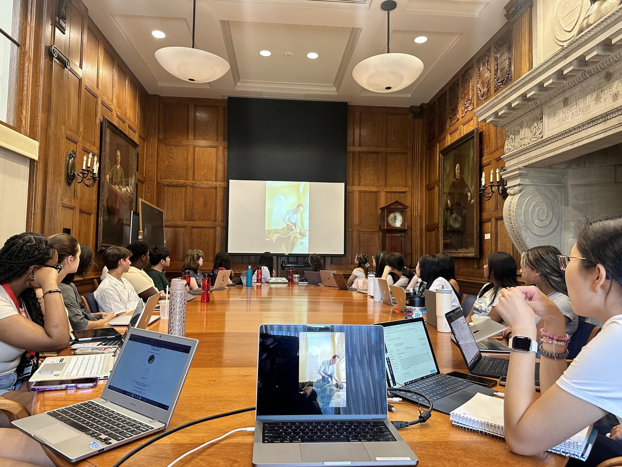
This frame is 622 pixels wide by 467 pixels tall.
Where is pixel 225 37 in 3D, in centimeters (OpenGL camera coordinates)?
(-122, 279, -605)

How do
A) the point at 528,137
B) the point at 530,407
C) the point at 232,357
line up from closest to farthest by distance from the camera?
the point at 530,407 < the point at 232,357 < the point at 528,137

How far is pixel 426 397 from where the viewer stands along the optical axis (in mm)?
1171

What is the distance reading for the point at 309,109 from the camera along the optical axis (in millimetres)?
8281

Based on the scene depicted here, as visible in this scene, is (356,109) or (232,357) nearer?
(232,357)

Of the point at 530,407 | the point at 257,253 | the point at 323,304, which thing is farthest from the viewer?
the point at 257,253

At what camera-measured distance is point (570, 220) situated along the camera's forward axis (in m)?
4.75

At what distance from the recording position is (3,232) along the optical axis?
12.6 ft

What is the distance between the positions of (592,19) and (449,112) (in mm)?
3596

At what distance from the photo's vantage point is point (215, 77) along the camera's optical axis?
5.40 m

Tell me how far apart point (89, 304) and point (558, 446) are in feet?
10.6

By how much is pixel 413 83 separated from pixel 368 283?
15.9ft

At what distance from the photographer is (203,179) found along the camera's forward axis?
26.9 feet

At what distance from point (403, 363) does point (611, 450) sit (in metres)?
0.64

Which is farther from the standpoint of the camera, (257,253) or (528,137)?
(257,253)

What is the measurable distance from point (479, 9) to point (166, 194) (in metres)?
6.02

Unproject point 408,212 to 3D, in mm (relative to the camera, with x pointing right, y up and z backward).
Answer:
(1952, 416, -8500)

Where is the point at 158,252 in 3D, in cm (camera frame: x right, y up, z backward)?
(-181, -23, -502)

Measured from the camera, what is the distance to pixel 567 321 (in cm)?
218

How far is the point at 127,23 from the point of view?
5699 millimetres

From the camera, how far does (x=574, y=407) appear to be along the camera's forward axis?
85cm

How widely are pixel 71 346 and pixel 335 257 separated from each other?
6.79 m
